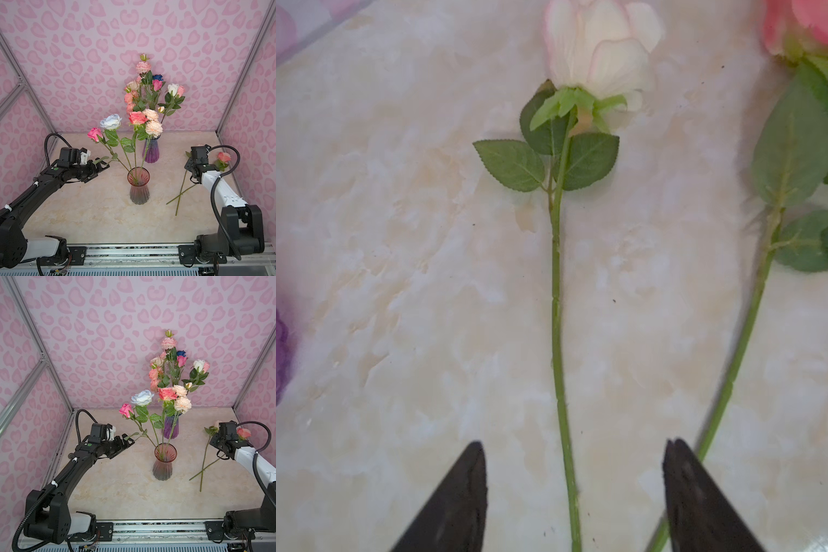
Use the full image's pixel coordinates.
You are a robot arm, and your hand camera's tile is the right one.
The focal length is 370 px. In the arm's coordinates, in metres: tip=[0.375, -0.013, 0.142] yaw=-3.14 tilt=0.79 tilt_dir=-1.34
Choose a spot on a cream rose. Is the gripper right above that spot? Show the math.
Cream rose: at (555, 283)
Spot straight below the gripper: (616, 412)
Gap right in the image ≈ -0.034 m
Gap up in the image ≈ 0.071 m
Image right, in the arm's axes = (cos(yaw), sin(yaw)) = (cos(-3.14), sin(-3.14)) = (-1.000, -0.002)
Image up, in the arm's axes = (-sin(yaw), cos(yaw)) = (0.002, -1.000)
Move = gap right · image right + gap up · image up = -0.034 · (-1.000, -0.002) + 0.071 · (0.002, -1.000) = (0.034, -0.071) m
Goal = tip + move = (0.375, -0.013) + (0.034, -0.071) = (0.409, -0.084) m
Distance to move = √(0.034² + (-0.071)²) = 0.079 m
Lined up (within 0.02 m)? 0.079 ≥ 0.02, so no
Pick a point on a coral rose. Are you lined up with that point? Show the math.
Coral rose: at (753, 299)
Spot straight below the gripper: (616, 412)
Gap right in the image ≈ 0.079 m
Gap up in the image ≈ 0.057 m
Image right, in the arm's axes = (cos(yaw), sin(yaw)) = (cos(-3.14), sin(-3.14)) = (-1.000, -0.002)
Image up, in the arm's axes = (-sin(yaw), cos(yaw)) = (0.002, -1.000)
Move = gap right · image right + gap up · image up = 0.079 · (-1.000, -0.002) + 0.057 · (0.002, -1.000) = (-0.079, -0.057) m
Goal = tip + move = (0.375, -0.013) + (-0.079, -0.057) = (0.296, -0.070) m
Distance to move = √((-0.079)² + (-0.057)²) = 0.097 m
Lined up (within 0.02 m)? 0.097 ≥ 0.02, so no
